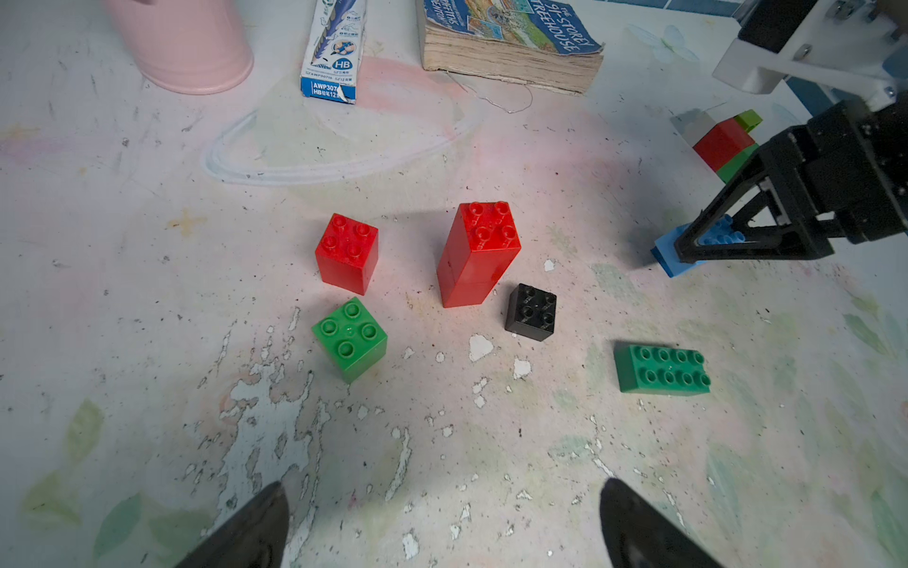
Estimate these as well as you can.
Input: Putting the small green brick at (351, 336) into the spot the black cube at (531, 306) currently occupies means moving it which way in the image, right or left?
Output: Right
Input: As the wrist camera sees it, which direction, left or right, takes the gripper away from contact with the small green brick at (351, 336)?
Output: Right
